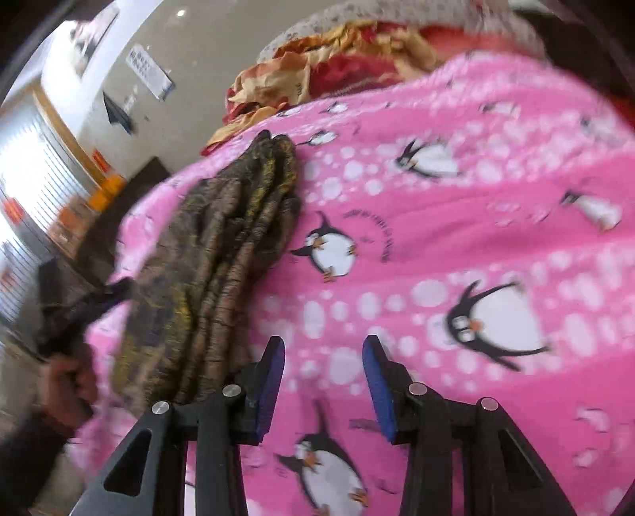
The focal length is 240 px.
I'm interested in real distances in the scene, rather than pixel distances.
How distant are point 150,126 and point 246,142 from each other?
157.5cm

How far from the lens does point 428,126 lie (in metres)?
0.179

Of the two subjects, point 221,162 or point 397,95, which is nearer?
point 397,95

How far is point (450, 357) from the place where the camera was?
0.319 feet

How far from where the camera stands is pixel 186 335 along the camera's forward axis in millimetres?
132

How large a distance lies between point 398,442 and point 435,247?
0.111 m

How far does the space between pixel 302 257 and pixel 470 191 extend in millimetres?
133

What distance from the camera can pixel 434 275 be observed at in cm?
12.6

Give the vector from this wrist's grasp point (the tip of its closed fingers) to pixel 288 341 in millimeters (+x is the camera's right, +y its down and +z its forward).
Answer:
(-20, 2, 19)

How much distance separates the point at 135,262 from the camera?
39.7 cm

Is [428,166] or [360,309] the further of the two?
[428,166]

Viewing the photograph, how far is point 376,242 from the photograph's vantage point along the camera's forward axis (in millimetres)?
156

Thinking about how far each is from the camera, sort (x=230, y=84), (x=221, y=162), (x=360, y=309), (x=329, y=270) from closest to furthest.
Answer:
(x=360, y=309)
(x=329, y=270)
(x=221, y=162)
(x=230, y=84)

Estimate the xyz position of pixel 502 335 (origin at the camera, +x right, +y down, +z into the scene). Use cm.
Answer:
(8.7, 2.6, 8.9)

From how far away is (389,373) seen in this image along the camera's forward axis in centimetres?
8.3

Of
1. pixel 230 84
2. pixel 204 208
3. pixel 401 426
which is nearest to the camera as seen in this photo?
pixel 401 426

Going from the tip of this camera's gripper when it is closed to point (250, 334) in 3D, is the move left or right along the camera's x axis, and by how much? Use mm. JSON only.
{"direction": "left", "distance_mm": 47}

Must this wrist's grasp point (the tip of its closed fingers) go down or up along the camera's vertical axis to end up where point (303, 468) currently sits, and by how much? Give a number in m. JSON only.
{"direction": "down", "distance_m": 0.057}

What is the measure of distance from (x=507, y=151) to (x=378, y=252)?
140 mm

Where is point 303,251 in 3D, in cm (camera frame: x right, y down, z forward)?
(-1.1, -2.0, 17.7)

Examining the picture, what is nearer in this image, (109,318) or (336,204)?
(336,204)

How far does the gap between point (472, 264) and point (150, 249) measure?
1.543 ft

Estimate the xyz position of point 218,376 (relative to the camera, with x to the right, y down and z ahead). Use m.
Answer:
(-0.057, 0.055, 0.124)

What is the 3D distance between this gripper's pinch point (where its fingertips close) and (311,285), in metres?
0.046

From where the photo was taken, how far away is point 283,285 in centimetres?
17.0

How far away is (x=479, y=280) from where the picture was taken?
0.110 metres

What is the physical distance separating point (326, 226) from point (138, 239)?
1.525ft
